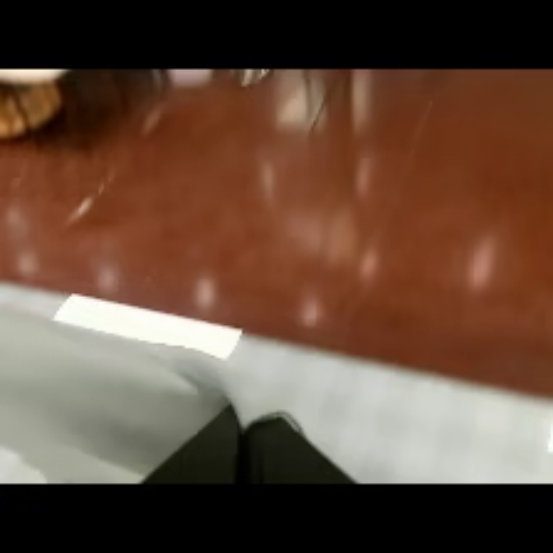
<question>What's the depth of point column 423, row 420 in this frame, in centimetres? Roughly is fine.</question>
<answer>~73 cm</answer>
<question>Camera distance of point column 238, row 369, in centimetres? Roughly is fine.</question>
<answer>~84 cm</answer>
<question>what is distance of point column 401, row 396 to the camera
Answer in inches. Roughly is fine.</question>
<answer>~30 in</answer>
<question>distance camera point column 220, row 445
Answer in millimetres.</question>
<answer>~152 mm</answer>
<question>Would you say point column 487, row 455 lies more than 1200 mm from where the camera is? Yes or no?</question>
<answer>no</answer>
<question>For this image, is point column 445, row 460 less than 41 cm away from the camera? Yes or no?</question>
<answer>no</answer>
